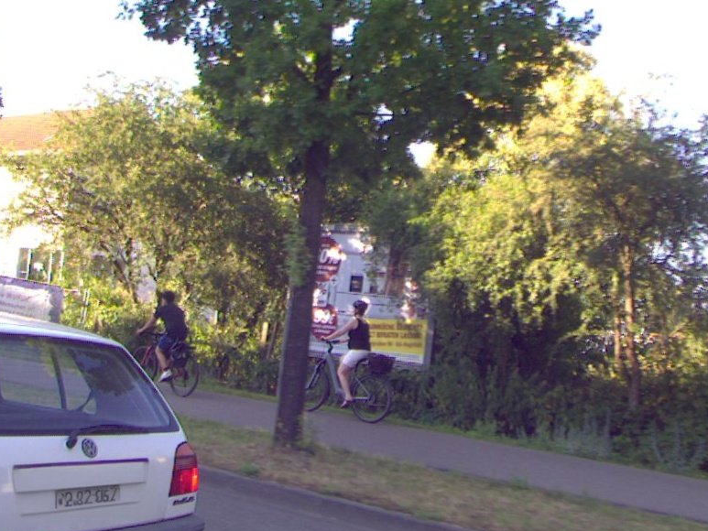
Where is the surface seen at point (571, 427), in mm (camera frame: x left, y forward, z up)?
(-3186, 13039, -2271)

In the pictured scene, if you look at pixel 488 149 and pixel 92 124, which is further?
pixel 92 124

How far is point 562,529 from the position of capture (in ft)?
25.8

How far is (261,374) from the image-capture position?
68.6 ft

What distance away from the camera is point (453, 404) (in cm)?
1637

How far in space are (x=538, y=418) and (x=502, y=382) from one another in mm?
1464

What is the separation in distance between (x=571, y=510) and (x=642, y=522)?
0.69 m

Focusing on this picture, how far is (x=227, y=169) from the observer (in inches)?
461

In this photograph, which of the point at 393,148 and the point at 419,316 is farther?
the point at 419,316

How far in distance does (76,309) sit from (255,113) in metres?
18.2

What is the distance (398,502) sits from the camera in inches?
311

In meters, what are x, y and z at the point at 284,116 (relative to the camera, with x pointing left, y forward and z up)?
(0.72, 9.52, 1.47)

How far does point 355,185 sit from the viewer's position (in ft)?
33.0

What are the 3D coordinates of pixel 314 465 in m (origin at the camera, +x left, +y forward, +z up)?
(0.41, 9.25, -2.00)

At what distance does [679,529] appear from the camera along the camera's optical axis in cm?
838

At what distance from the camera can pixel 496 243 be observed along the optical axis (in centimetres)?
1547

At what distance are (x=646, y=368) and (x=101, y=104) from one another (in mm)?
12840

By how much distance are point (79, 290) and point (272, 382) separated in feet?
24.0

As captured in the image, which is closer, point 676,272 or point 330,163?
point 330,163

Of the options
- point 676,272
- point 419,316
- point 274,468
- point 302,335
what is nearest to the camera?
point 274,468

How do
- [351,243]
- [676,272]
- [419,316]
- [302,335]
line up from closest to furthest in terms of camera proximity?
[302,335]
[676,272]
[419,316]
[351,243]

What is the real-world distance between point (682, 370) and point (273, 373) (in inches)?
347

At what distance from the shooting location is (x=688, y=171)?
13346 mm
